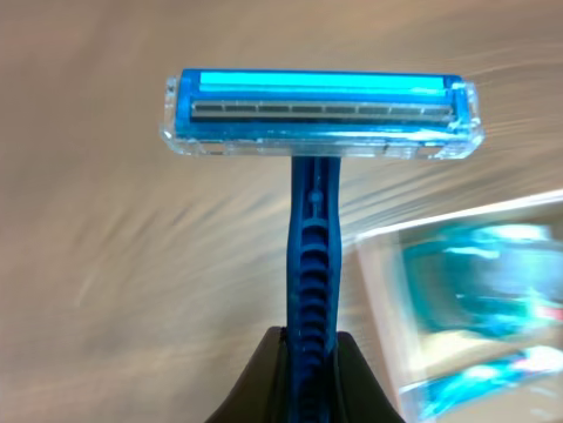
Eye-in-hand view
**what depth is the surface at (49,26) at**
40.6 cm

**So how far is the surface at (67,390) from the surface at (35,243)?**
12.9 cm

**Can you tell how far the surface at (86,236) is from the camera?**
35.2 cm

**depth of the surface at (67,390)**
32.0 cm

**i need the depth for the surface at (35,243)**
35.0 cm

